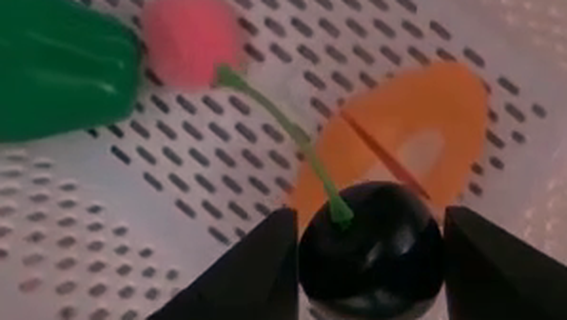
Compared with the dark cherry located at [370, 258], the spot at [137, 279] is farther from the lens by 9.1 cm.
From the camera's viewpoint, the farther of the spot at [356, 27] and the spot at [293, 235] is the spot at [356, 27].
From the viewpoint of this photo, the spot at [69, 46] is 17.7 cm away.
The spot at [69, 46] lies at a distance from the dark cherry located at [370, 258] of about 11.8 cm.
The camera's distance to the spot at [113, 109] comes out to 18.8 cm.
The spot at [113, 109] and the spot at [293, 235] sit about 11.1 cm from each other.
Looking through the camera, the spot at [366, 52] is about 20.4 cm away.
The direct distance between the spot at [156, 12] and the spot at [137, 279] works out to 8.0 cm.
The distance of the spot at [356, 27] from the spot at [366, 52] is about 0.9 cm.
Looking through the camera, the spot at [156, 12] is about 18.3 cm away.
